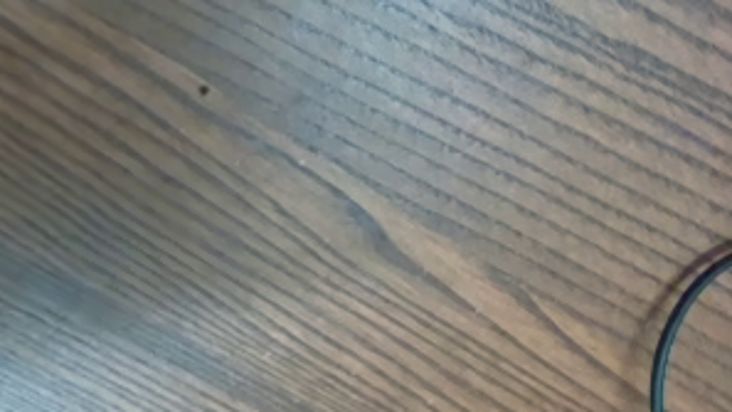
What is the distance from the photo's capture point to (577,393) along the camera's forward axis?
0.292m

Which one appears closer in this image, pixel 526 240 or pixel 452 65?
pixel 452 65

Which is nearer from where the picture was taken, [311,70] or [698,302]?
[311,70]

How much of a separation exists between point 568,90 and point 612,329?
0.085 m

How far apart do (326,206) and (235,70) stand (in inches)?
1.97

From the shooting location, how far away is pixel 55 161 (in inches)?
8.95

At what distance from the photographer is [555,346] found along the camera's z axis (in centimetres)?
28.4

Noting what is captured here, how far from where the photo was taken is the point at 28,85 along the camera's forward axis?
220mm

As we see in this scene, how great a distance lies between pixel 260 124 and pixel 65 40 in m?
0.060

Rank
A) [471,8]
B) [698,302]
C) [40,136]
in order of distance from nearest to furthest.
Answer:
1. [40,136]
2. [471,8]
3. [698,302]

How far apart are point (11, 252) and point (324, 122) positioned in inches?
4.05

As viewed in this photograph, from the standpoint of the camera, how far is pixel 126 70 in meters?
0.226

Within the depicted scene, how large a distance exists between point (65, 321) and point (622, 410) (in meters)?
0.198

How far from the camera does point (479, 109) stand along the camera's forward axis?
255 mm

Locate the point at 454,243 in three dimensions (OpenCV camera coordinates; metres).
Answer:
(0.027, 0.012, 0.265)

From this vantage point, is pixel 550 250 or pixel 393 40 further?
pixel 550 250

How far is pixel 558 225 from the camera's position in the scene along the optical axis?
272mm

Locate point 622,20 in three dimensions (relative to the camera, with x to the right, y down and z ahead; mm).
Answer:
(75, -54, 259)

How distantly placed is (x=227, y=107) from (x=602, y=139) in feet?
0.387

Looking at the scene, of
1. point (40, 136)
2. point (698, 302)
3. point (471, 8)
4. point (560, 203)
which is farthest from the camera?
point (698, 302)

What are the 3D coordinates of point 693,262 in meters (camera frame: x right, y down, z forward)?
(0.108, 0.020, 0.288)

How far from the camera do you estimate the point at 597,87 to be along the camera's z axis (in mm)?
263

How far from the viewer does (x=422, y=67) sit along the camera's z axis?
24.7 centimetres
